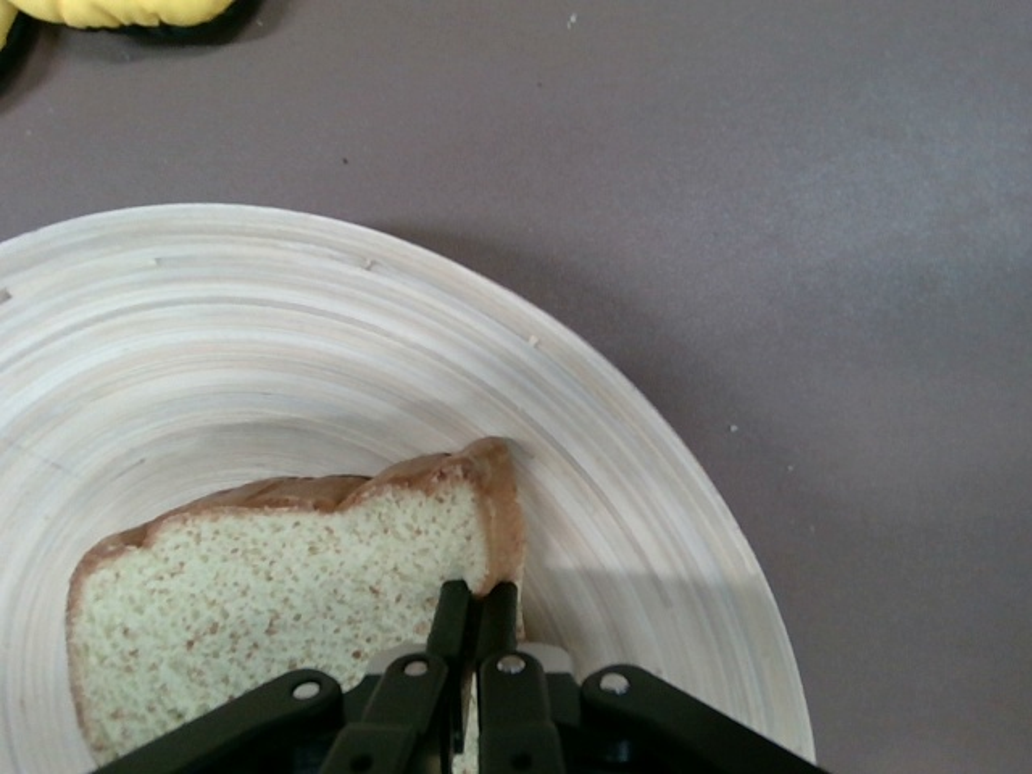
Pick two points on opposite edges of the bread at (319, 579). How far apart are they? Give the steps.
Physical size ≈ 13.0 cm
Endpoints: (67, 656), (521, 519)
Size in the image = √((521 − 67)² + (656 − 519)²) = 474 px
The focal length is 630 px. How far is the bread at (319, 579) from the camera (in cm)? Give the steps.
Depth = focal length × physical size / size in the image = 630 × 13.0 / 474 = 17.3 cm
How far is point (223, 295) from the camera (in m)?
0.15
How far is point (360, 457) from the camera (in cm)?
17.5
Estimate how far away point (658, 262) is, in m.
0.17
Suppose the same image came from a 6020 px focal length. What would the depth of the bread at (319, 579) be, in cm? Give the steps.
Depth = focal length × physical size / size in the image = 6020 × 13.0 / 474 = 165.1 cm
